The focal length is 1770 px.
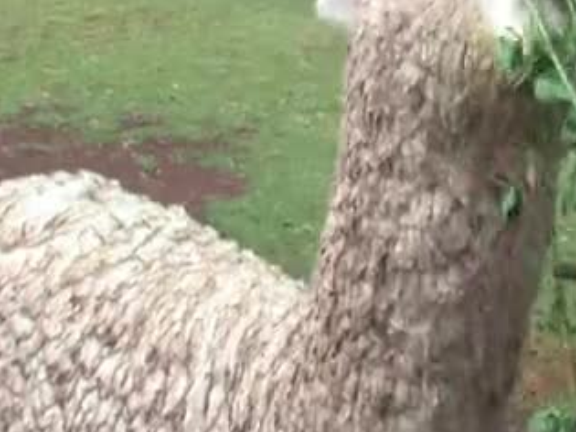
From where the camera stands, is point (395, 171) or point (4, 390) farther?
point (4, 390)

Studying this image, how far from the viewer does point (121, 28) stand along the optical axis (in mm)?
9379

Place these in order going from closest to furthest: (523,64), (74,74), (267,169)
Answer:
(523,64) < (267,169) < (74,74)

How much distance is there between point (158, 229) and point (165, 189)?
368 centimetres

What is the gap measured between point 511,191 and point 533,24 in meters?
0.19

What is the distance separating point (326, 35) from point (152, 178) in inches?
123

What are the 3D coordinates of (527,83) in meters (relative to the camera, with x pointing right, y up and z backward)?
(0.27, 0.15, -1.97)

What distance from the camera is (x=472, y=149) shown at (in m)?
2.04

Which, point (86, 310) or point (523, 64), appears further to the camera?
point (86, 310)

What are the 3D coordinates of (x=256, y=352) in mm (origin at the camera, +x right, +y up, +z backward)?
(-43, -188, -2438)

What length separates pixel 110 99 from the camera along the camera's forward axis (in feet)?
25.5

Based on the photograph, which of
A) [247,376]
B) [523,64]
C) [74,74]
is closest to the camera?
[523,64]

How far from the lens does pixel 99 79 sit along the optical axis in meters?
8.12

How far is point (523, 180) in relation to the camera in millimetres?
2035

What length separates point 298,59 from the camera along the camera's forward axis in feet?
29.3

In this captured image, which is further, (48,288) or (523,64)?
(48,288)

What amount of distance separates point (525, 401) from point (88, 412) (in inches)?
89.7

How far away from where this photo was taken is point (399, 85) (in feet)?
6.84

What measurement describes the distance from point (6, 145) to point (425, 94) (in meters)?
5.09

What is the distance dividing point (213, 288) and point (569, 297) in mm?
3096

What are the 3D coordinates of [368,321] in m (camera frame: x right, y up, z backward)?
(0.10, -0.13, -2.14)

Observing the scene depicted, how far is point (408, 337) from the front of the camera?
2.10 metres

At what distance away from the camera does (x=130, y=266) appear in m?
2.79
